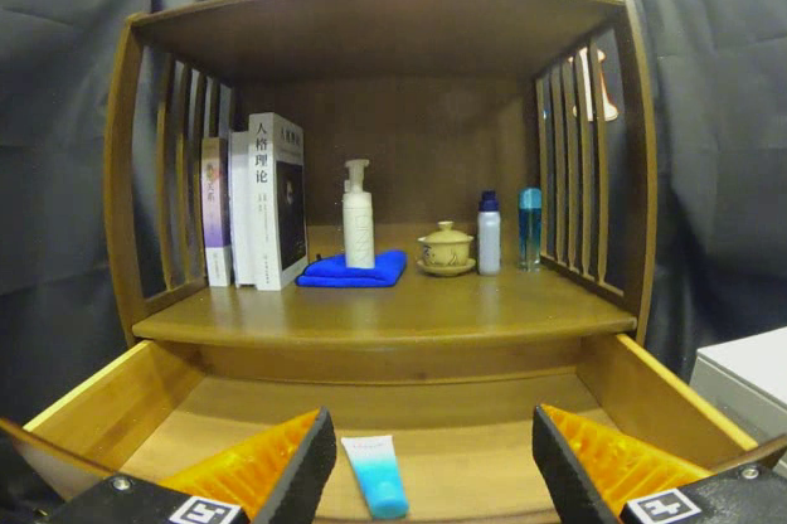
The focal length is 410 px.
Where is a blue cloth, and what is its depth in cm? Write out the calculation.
Position in the image: (329, 272)
Endpoints: (305, 270), (404, 267)
Apparent size = sqrt((404 - 305)^2 + (270 - 267)^2) = 99 px
Real size: about 14.0 cm
Depth = focal length * real size / apparent size = 410 * 14.0 / 99 = 58.0 cm
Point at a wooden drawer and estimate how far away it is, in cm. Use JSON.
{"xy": [178, 398], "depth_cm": 38.2}
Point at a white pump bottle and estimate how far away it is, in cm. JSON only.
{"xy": [356, 200], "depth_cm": 58.2}
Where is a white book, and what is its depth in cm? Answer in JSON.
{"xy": [278, 260], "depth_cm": 52.6}
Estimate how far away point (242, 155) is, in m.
0.50
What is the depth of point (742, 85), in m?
0.82
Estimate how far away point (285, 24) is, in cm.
38.2
